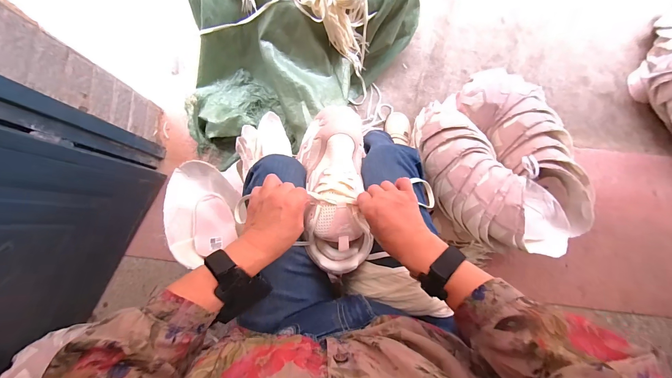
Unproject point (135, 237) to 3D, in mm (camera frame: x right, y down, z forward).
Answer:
(-630, 154, 892)

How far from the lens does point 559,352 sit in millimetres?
237

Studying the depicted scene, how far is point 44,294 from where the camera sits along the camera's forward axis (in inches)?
26.06

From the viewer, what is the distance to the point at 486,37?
1094mm

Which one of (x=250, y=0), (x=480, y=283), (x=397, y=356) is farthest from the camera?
(x=250, y=0)

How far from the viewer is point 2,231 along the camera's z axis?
53.8 cm

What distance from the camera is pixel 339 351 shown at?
28.1cm

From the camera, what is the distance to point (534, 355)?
0.802ft

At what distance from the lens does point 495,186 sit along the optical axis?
0.631 m

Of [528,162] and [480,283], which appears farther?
[528,162]

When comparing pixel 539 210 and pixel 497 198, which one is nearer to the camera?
pixel 497 198

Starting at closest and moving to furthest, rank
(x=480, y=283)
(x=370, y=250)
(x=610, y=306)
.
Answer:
(x=480, y=283) < (x=370, y=250) < (x=610, y=306)

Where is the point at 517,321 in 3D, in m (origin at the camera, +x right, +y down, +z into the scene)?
(0.169, 0.123, 0.264)

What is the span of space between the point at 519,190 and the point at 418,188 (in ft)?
0.971

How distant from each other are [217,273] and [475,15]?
1.277 metres

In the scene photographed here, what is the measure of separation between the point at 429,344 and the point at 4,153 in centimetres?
72.7

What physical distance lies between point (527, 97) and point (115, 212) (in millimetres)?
1096

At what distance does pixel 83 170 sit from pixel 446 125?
0.843m

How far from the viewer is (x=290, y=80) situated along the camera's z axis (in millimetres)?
809

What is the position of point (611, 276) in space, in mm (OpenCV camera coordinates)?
(865, 274, 889)

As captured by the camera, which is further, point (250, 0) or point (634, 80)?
point (634, 80)

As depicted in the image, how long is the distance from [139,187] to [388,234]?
0.774m

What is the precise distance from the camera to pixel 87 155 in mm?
634
